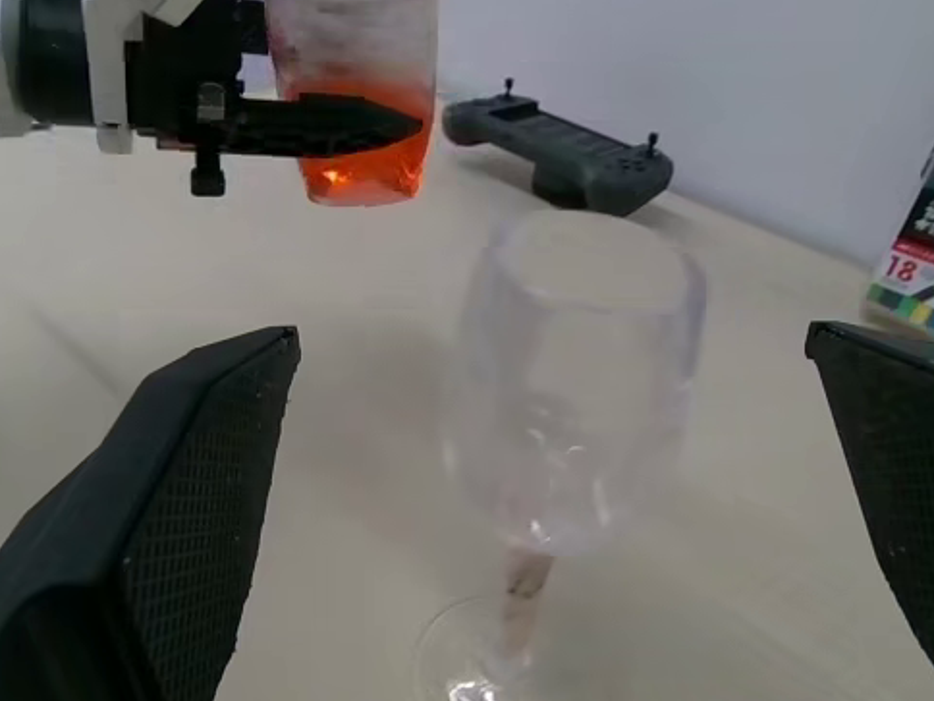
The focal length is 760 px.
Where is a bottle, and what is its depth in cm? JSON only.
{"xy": [354, 16], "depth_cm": 27.4}
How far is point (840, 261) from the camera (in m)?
0.618
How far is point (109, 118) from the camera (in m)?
0.267
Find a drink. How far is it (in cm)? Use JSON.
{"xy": [361, 163], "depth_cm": 31.5}
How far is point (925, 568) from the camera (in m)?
0.078
